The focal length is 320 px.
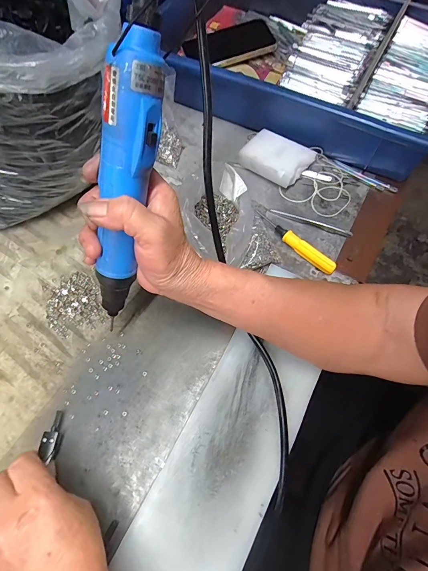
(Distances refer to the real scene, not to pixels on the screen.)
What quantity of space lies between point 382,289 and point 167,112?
1.089 ft

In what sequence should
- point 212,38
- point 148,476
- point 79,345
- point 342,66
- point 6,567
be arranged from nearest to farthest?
point 6,567, point 148,476, point 79,345, point 342,66, point 212,38

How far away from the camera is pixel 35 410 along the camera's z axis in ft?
1.017

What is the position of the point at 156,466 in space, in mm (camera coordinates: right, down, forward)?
(-52, 163, 289)

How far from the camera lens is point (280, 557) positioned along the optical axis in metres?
0.352

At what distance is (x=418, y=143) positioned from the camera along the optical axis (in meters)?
0.349

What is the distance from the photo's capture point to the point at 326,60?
43.2 cm

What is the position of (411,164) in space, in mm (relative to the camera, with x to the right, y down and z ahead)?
(240, -147, 390)

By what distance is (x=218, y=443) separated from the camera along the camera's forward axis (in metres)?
0.290

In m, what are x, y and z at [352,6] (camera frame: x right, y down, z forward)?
(0.198, -0.399, 0.458)

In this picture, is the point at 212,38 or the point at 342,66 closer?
the point at 342,66

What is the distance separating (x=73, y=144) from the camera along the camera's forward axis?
1.006 feet

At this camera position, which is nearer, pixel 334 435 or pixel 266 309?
pixel 266 309

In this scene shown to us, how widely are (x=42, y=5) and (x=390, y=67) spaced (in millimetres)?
413

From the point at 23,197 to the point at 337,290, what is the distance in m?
0.335

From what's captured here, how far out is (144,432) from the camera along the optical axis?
30.2 cm

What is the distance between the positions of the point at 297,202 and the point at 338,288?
0.162 meters

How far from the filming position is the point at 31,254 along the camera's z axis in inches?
14.87

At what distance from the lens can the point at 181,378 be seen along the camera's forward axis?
0.322 m

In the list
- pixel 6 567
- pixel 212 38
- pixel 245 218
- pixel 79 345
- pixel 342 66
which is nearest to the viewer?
pixel 6 567

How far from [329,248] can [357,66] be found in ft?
0.849

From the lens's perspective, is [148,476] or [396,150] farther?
[396,150]

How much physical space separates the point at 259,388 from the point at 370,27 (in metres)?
0.524
